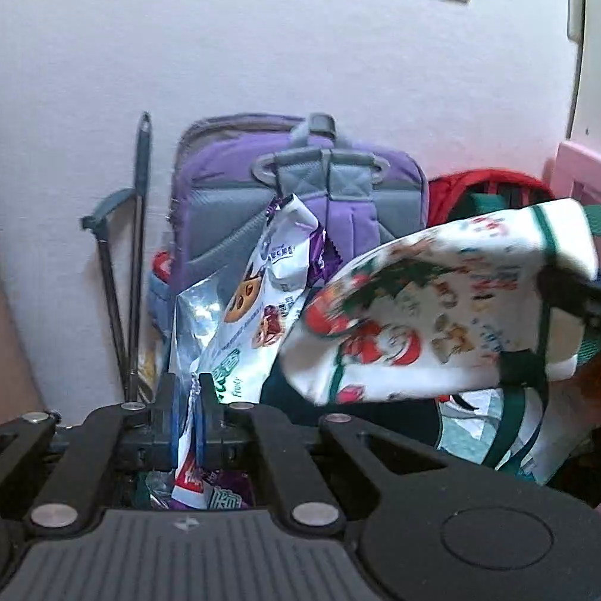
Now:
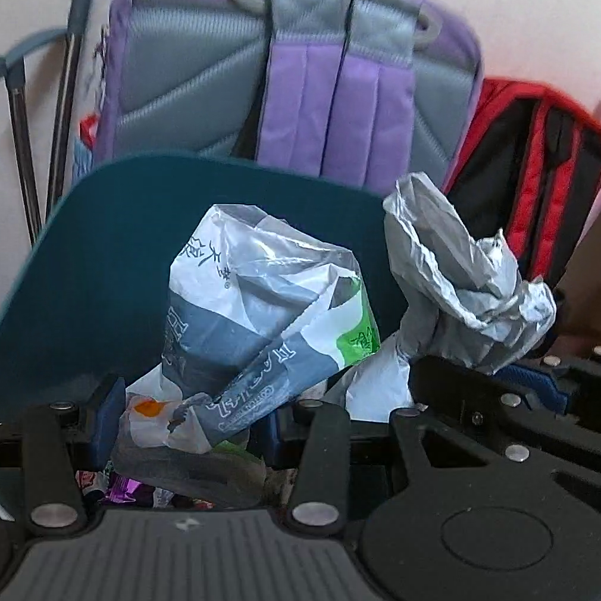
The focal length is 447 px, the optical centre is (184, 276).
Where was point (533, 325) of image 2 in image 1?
moved
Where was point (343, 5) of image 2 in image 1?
[323, 170]
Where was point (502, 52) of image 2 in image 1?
[456, 149]
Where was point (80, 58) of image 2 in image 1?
[146, 210]
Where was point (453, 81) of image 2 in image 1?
[406, 199]
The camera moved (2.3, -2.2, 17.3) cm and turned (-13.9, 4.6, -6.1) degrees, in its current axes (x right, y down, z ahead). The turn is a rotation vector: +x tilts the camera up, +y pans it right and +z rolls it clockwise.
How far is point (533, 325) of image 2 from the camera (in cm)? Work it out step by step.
Same point in image 1: it moved, so can't triangulate
Depth by eye: about 9.9 cm
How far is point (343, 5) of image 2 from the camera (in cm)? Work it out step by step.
Same point in image 1: (323, 170)
Lens distortion: too large to triangulate
Depth by eye: about 23.7 cm
